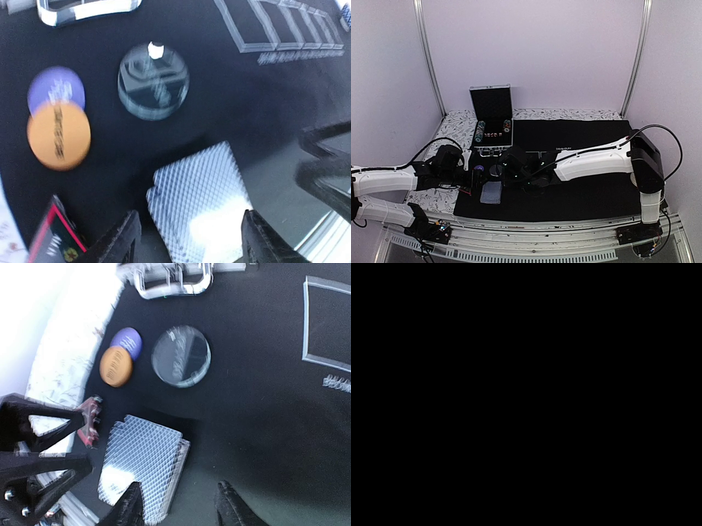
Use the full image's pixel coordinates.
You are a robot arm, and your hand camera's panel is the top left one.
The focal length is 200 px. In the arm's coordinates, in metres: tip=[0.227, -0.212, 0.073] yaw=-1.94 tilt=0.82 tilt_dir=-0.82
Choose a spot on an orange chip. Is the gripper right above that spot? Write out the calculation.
Orange chip: pixel (59, 134)
Going straight down, the gripper lands at: (167, 207)
Offset right in the picture ~ -0.078 m
Offset up in the picture ~ 0.047 m
Picture right, in the arm's axes = (cos(yaw), sin(yaw)) = (cos(-1.94), sin(-1.94)) = (-0.361, -0.933)
Picture up, in the arm's axes = (-sin(yaw), cos(yaw)) = (0.933, -0.361)
Move = offset right * picture right + offset up * picture up = -0.078 * (-0.361, -0.933) + 0.047 * (0.933, -0.361) = (0.072, 0.056) m
Goal = tip + move = (0.227, -0.212) + (0.072, 0.056) = (0.299, -0.156) m
Distance to move = sqrt(0.072**2 + 0.056**2) = 0.091 m
Lined up (within 0.02 m)? 0.091 >= 0.02, so no
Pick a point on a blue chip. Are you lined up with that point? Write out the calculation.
Blue chip: pixel (55, 84)
Going straight down, the gripper lands at: (167, 207)
Offset right in the picture ~ -0.089 m
Offset up in the picture ~ 0.086 m
Picture right, in the arm's axes = (cos(yaw), sin(yaw)) = (cos(-1.94), sin(-1.94)) = (-0.361, -0.933)
Picture up, in the arm's axes = (-sin(yaw), cos(yaw)) = (0.933, -0.361)
Move = offset right * picture right + offset up * picture up = -0.089 * (-0.361, -0.933) + 0.086 * (0.933, -0.361) = (0.112, 0.052) m
Goal = tip + move = (0.227, -0.212) + (0.112, 0.052) = (0.339, -0.160) m
Distance to move = sqrt(0.112**2 + 0.052**2) = 0.123 m
Lined up (within 0.02 m)? 0.123 >= 0.02, so no
